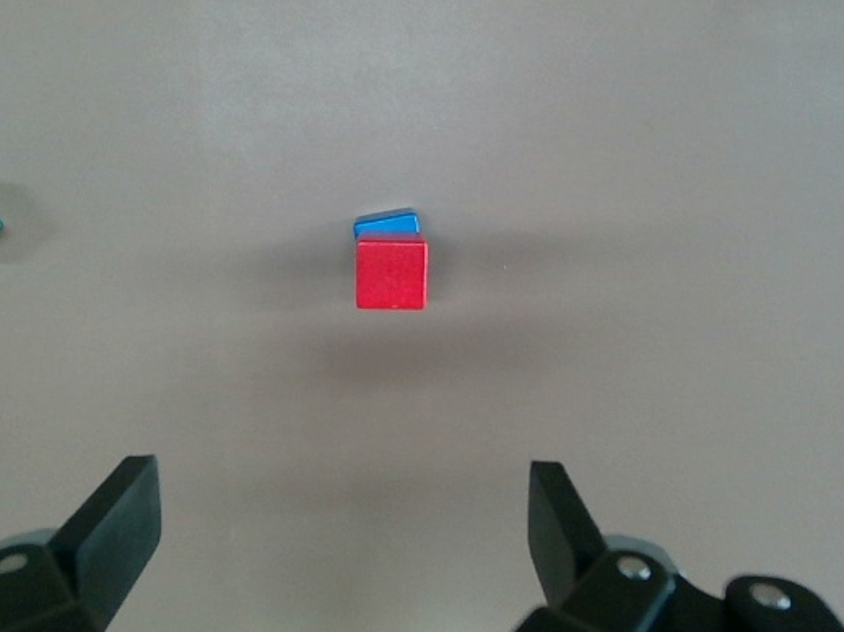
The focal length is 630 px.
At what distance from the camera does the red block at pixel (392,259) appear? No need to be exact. Its depth is about 17 in.
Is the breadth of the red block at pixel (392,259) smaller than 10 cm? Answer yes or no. yes
